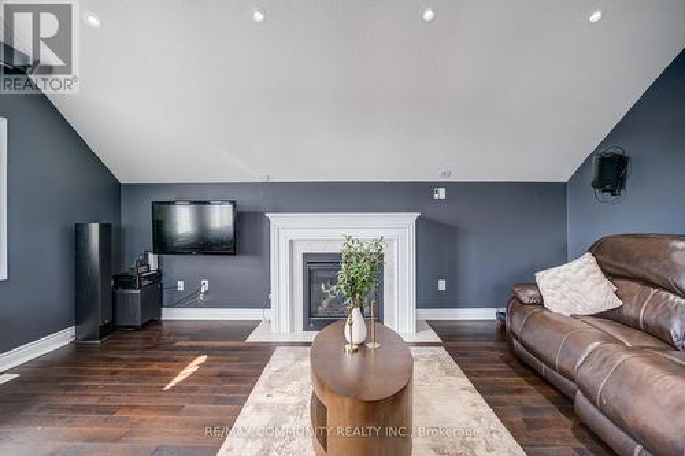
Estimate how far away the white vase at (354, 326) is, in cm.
186.5
